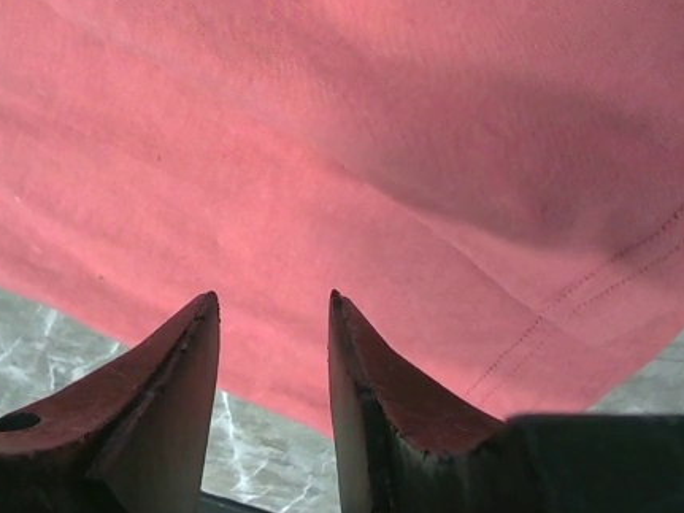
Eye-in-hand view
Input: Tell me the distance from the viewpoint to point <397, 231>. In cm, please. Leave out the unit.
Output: 20.0
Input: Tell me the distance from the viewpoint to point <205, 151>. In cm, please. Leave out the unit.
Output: 19.4
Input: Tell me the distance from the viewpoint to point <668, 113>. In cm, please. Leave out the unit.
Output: 16.6
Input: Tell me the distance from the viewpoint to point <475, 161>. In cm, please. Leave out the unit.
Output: 18.2
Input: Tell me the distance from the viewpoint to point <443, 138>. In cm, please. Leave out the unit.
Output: 17.9
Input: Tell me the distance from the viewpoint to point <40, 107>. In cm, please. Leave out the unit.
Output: 19.3
